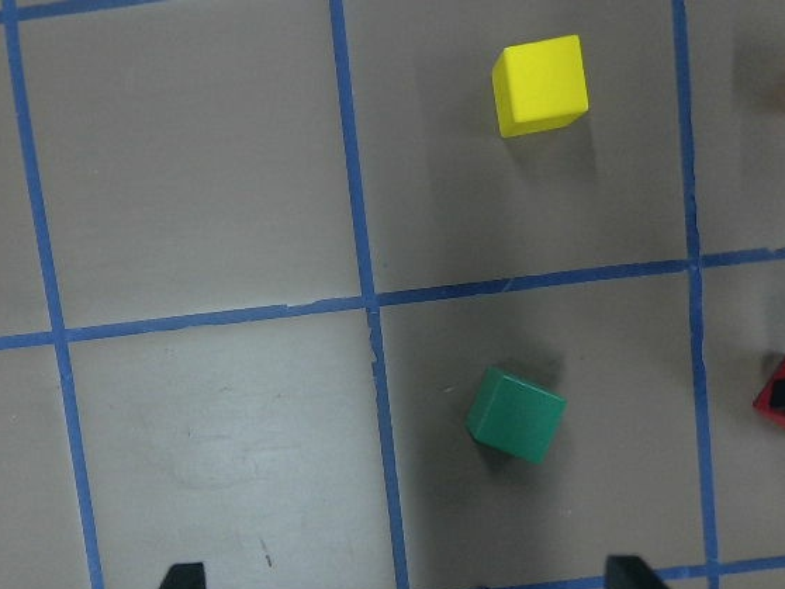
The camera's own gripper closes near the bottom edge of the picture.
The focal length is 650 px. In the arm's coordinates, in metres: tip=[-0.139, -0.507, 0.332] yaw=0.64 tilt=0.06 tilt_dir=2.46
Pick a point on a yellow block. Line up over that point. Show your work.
Yellow block: pixel (538, 76)
Going straight down, the gripper lands at: (377, 391)
Gap right in the image ~ 0.110 m
Gap up in the image ~ 0.215 m
Image right, in the arm's axes = (cos(yaw), sin(yaw)) = (cos(0.64), sin(0.64)) = (0.802, 0.597)
Image up, in the arm's axes = (-sin(yaw), cos(yaw)) = (-0.597, 0.802)
Move = gap right * image right + gap up * image up = 0.110 * (0.802, 0.597) + 0.215 * (-0.597, 0.802) = (-0.040, 0.238) m
Target = tip + move = (-0.139, -0.507) + (-0.040, 0.238) = (-0.179, -0.269) m
Length of the move = sqrt((-0.040)**2 + 0.238**2) = 0.241 m
Lined up before the move (within 0.02 m)? 0.241 >= 0.02, so no
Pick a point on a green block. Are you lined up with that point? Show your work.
Green block: pixel (512, 418)
Going straight down, the gripper lands at: (377, 391)
Gap right in the image ~ 0.093 m
Gap up in the image ~ -0.014 m
Image right, in the arm's axes = (cos(yaw), sin(yaw)) = (cos(0.64), sin(0.64)) = (0.802, 0.597)
Image up, in the arm's axes = (-sin(yaw), cos(yaw)) = (-0.597, 0.802)
Move = gap right * image right + gap up * image up = 0.093 * (0.802, 0.597) + (-0.014) * (-0.597, 0.802) = (0.083, 0.044) m
Target = tip + move = (-0.139, -0.507) + (0.083, 0.044) = (-0.056, -0.463) m
Length of the move = sqrt(0.083**2 + 0.044**2) = 0.094 m
Lined up (within 0.02 m)? 0.094 >= 0.02, so no
